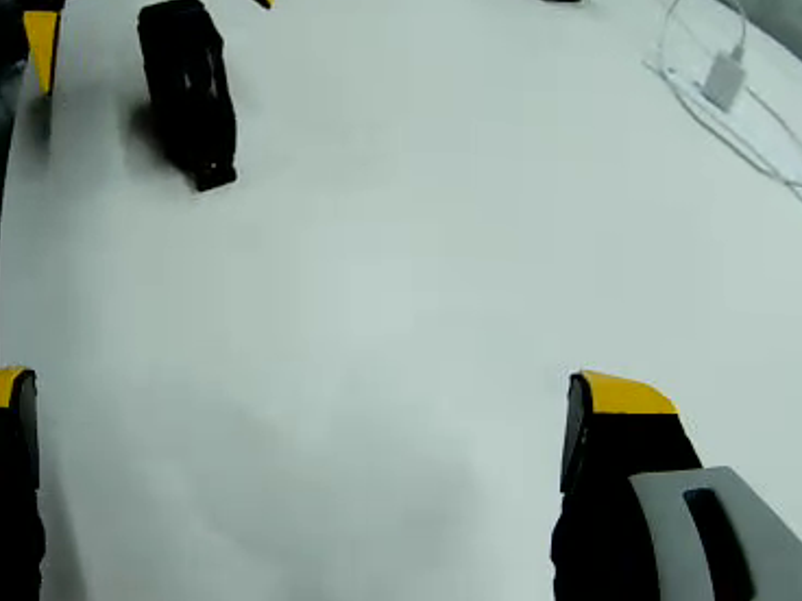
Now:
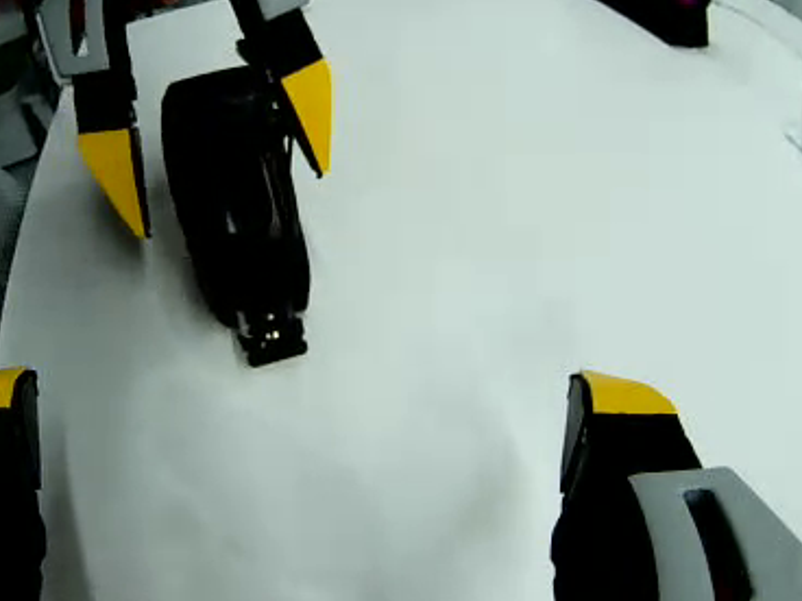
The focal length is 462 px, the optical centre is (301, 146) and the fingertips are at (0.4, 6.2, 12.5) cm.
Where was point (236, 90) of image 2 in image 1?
[185, 6]
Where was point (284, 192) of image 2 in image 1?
[220, 71]
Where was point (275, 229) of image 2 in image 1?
[214, 92]
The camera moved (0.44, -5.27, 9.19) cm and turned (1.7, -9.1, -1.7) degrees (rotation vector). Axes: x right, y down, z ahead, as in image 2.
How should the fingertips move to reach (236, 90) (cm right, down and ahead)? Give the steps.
In image 1: (185, 6)
Lens distortion: too large to triangulate
Depth by eye ≈ 17.0 cm
Right of the camera = (x − centre x) × depth / focal length = (236 − 301) × 17.0 / 462 = -2.4 cm
Down from the camera = (y − centre y) × depth / focal length = (90 − 146) × 17.0 / 462 = -2.1 cm
From the fingertips = (right, down, depth) − fingertips = (-2.4, -2.1, 17.0) − (0.4, 6.2, 12.5) = (-2.8, -8.3, 4.5) cm
Would the fingertips close on that exact spot? no
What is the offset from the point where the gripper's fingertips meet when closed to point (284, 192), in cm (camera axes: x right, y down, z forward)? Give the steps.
In image 1: (220, 71)
Lens distortion: small
Corrected for the turn = (220, 71) rotated by (-1.7, 9.1, 1.7) degrees = (296, 85)
Disparity in y = 85 − 192 = -107 px
Pixels from centre = 85 − 146 = -61 px
Depth = (focal length × move down − pixels from centre × move ahead) / disparity = (462 × (-5.27) − (-61) × 9.19) / (-107) = (-2434.74 − (-560.59)) / (-107) = -1874.15 / (-107) = 17.5 cm
Right of the camera = (x − centre x) × depth / focal length = (284 − 301) × 17.5 / 462 = -0.6 cm
Down from the camera = (y − centre y) × depth / focal length = (192 − 146) × 17.5 / 462 = 1.7 cm
From the fingertips = (right, down, depth) − fingertips = (-0.6, 1.7, 17.5) − (0.4, 6.2, 12.5) = (-1.0, -4.5, 5.0) cm
Would the fingertips close on that exact spot? no
